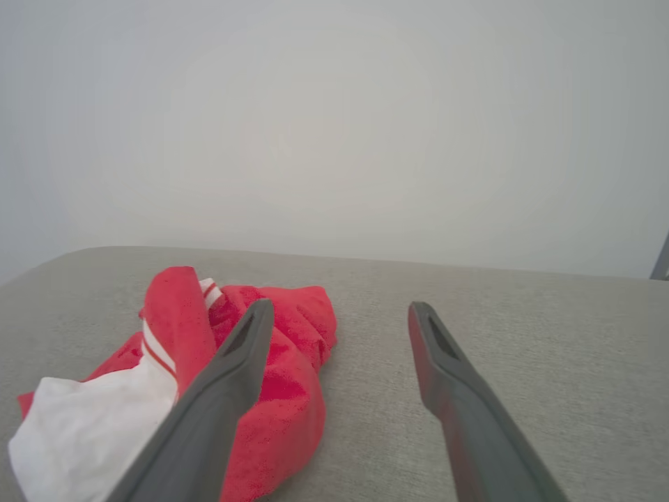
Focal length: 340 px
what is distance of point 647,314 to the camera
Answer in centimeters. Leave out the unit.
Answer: 30.0
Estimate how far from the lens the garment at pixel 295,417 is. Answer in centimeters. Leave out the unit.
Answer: 17.8
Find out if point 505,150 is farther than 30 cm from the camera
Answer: yes
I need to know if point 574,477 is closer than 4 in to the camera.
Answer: no
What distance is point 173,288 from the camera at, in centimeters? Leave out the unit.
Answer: 21.6
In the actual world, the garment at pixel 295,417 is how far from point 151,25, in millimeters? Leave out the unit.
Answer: 605
